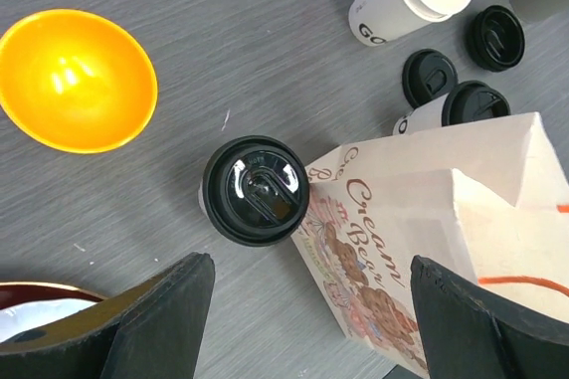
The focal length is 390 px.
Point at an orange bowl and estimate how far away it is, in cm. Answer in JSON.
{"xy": [78, 81], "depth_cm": 33.5}
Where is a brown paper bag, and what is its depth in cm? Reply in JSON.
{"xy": [465, 196], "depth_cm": 20.1}
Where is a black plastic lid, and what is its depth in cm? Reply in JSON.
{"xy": [472, 101], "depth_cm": 40.0}
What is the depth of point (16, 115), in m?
0.29
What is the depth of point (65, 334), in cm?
7.3
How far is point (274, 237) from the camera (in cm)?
32.0
